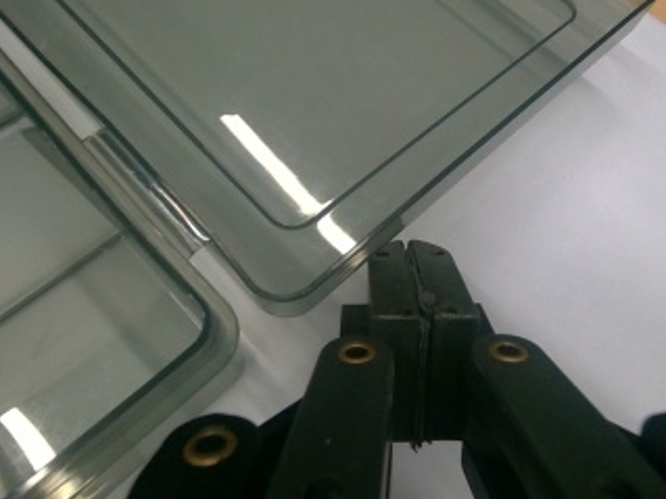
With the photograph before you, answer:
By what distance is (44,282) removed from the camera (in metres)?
0.113

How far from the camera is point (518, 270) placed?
0.116 meters

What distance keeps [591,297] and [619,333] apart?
0.011 m

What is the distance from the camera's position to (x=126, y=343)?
10.9 cm

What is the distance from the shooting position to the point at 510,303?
0.113 m

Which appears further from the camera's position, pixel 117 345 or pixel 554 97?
pixel 554 97

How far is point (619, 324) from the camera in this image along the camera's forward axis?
0.364 feet

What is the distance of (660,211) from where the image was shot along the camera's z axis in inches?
4.88

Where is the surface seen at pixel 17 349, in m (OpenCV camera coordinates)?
(-0.071, 0.023, 0.107)

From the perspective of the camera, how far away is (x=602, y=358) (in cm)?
10.7

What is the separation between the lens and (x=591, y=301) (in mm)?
113

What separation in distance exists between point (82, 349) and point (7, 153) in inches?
2.36

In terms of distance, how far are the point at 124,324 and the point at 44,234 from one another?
32mm

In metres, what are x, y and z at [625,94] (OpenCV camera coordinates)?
(0.095, -0.050, 0.140)

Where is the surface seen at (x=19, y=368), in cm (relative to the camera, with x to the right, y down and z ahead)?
(-6.9, 2.6, 10.6)

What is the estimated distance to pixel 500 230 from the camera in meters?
0.121

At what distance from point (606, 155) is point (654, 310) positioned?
0.158 feet

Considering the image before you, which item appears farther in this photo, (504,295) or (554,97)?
(554,97)

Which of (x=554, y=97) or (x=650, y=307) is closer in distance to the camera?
(x=650, y=307)

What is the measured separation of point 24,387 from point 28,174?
5.5 cm
